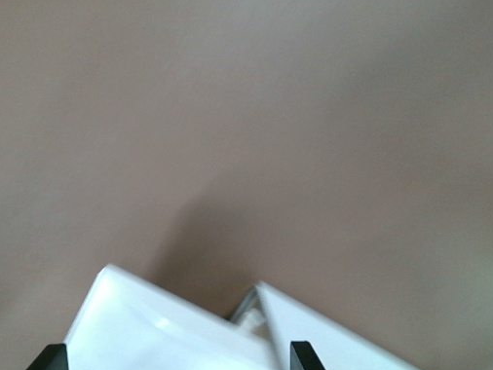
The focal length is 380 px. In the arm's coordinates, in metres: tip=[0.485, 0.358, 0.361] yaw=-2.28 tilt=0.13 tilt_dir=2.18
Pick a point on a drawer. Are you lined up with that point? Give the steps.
Drawer: pixel (172, 365)
Where the gripper would land: (201, 192)
Error right in the image: about -0.027 m
Error up in the image: about -0.158 m
Image right, in the arm's axes = (cos(yaw), sin(yaw)) = (cos(-2.28), sin(-2.28)) = (-0.651, -0.759)
Image up, in the arm's axes = (-sin(yaw), cos(yaw)) = (0.759, -0.651)
Move = error right * image right + error up * image up = -0.027 * (-0.651, -0.759) + (-0.158) * (0.759, -0.651) = (-0.102, 0.123) m
Goal = tip + move = (0.485, 0.358) + (-0.102, 0.123) = (0.383, 0.481) m
Distance to move = sqrt((-0.102)^2 + 0.123^2) = 0.160 m
Lined up (within 0.02 m)? 0.160 >= 0.02, so no
